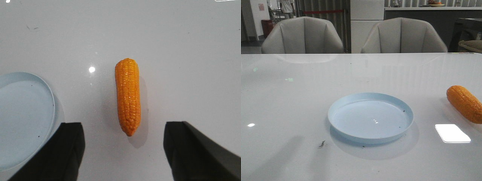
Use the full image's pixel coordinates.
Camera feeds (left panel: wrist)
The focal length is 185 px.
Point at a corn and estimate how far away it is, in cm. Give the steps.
Pixel: (128, 96)
Edges: (126, 58), (129, 136)
Apparent span = √((129 − 126)² + (136 − 58)²) = 78 px
Actual span ≈ 13.5 cm
Depth = focal length × actual span ÷ apparent span = 185 × 13.5 ÷ 78 = 32.0 cm
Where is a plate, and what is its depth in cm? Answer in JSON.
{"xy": [23, 113], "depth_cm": 36.0}
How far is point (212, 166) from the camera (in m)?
0.075
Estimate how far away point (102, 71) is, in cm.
37.8
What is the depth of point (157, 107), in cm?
33.4
